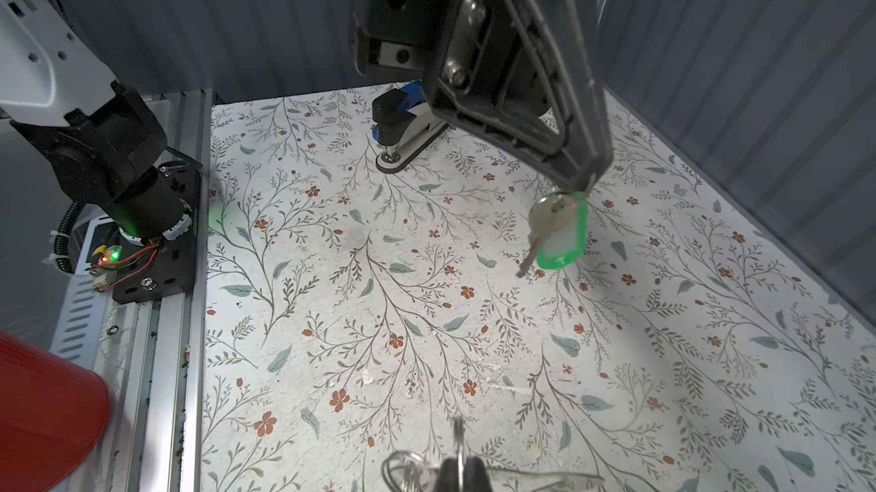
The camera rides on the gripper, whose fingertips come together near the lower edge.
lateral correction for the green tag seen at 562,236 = right
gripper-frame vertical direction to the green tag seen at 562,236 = up
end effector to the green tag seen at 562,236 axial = 5.6 centimeters
